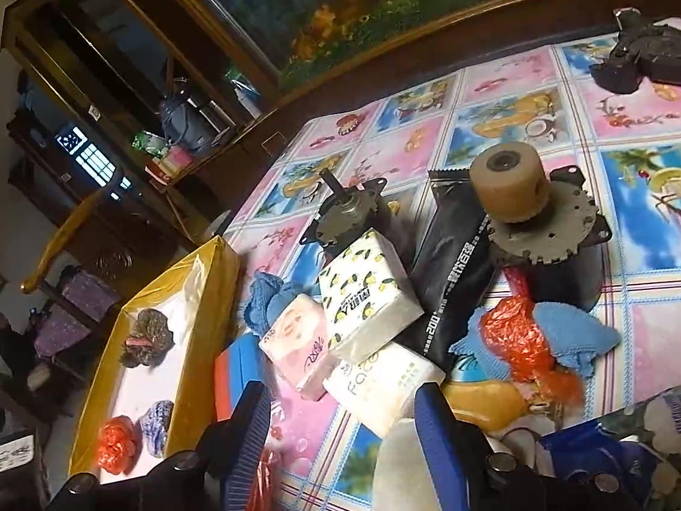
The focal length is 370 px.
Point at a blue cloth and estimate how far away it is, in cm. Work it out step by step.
Location: (271, 295)
Opposite edges: (245, 321), (281, 279)
Span in pixels = sqrt((281 - 245)^2 + (321 - 279)^2) = 55 px
True span ≈ 5.0 cm
Distance = focal length * true span / span in pixels = 370 * 5.0 / 55 = 33.6 cm
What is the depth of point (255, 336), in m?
0.32
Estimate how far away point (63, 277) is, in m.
3.48
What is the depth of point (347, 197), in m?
0.27
